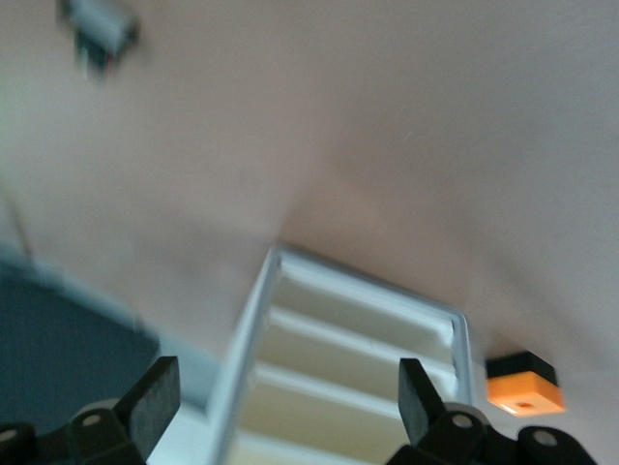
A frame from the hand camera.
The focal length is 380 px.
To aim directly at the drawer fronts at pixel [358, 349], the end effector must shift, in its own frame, down.
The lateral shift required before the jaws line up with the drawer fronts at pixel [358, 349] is 2.6 in right.
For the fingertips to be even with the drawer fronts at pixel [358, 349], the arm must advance 11.0 in.
